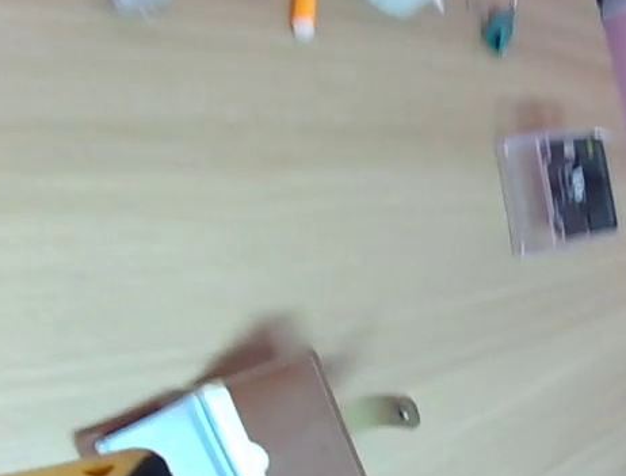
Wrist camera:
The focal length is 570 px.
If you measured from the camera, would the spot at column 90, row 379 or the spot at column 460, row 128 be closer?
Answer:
spot at column 90, row 379
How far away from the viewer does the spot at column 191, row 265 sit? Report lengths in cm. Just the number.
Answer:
33.4
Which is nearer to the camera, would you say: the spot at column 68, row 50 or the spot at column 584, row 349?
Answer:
spot at column 68, row 50
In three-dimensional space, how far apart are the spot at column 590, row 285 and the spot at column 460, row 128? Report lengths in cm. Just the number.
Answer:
23.2
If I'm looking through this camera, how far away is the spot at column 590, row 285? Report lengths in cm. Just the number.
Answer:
54.7
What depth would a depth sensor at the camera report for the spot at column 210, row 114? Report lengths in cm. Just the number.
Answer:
35.2
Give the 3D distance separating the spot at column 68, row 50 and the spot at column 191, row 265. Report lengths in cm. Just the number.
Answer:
15.1
